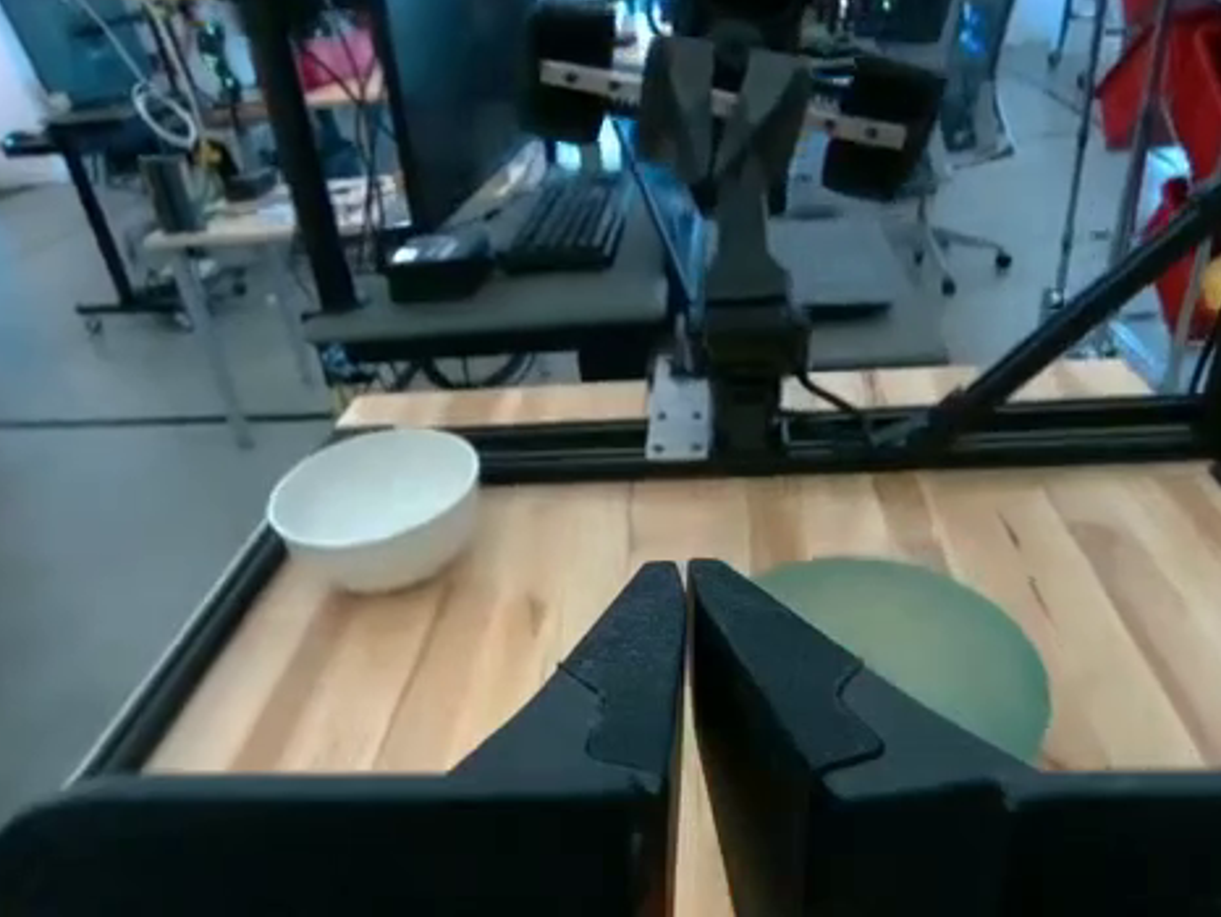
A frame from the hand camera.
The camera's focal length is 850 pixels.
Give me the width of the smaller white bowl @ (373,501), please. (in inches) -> 5.8
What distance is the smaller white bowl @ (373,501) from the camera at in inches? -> 25.7
